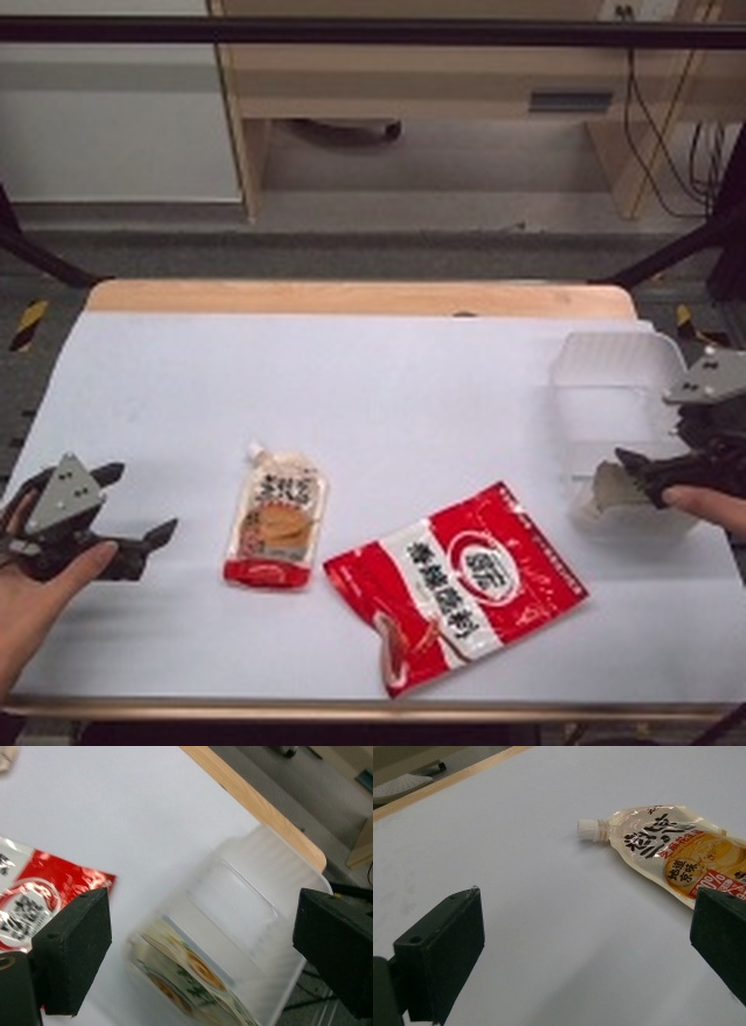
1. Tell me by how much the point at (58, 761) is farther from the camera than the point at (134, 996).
It's 8.8 centimetres deeper.
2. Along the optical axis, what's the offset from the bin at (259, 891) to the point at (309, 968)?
It's 76.6 centimetres deeper.
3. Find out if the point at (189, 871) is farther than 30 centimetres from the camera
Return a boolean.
True
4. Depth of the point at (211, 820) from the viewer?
It's roughly 41.2 centimetres from the lens.
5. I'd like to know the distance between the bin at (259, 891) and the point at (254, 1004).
16.9 centimetres
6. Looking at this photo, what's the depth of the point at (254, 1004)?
I'd say 26.1 centimetres.
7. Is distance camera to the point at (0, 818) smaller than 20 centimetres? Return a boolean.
False
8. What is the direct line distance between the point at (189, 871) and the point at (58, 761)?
I'd say 24.5 centimetres.
